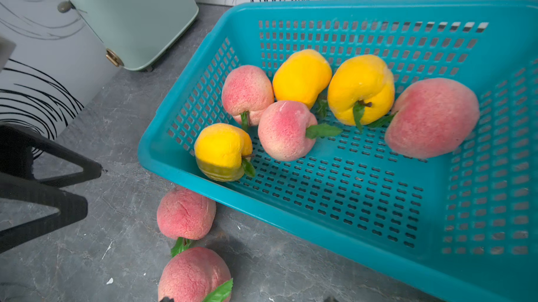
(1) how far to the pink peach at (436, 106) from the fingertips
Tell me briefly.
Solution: Measured from the fingertips, the pink peach at (436, 106) is 23.2 cm away.
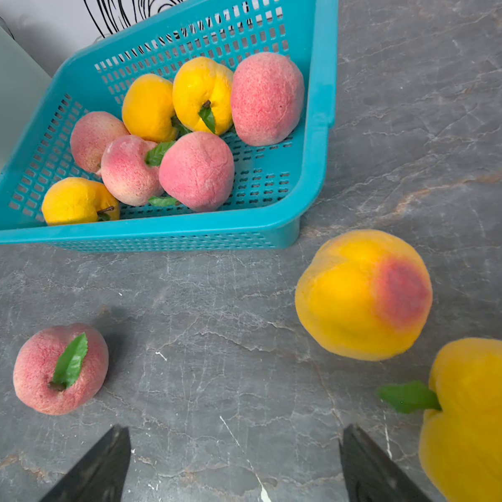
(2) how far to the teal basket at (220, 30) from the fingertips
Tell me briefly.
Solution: Measured from the fingertips, the teal basket at (220, 30) is 35.0 cm away.
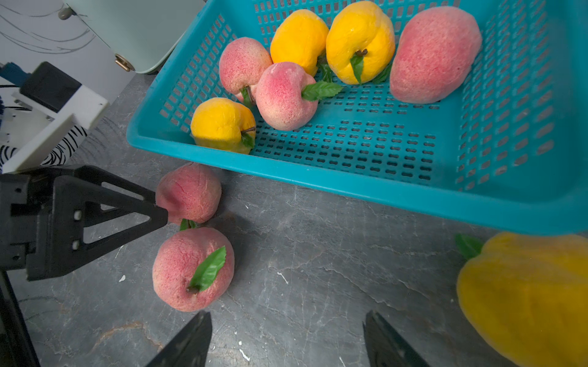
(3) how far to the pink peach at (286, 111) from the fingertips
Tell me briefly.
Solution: Measured from the fingertips, the pink peach at (286, 111) is 18.3 cm away.
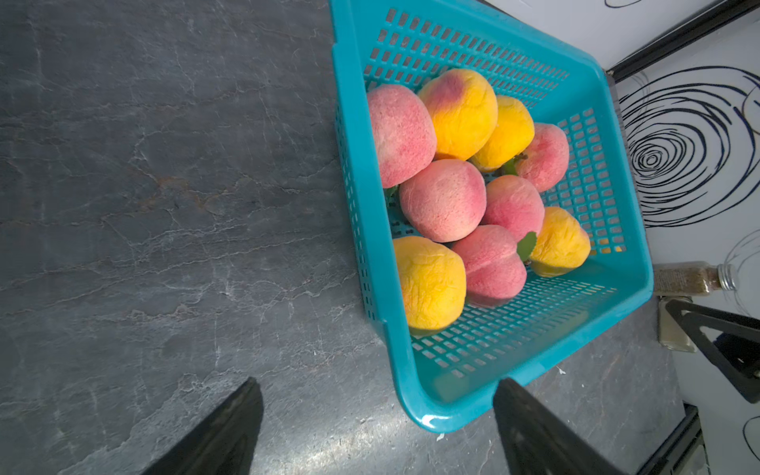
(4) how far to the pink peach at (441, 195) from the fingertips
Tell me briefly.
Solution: Measured from the fingertips, the pink peach at (441, 195) is 15.9 cm away.
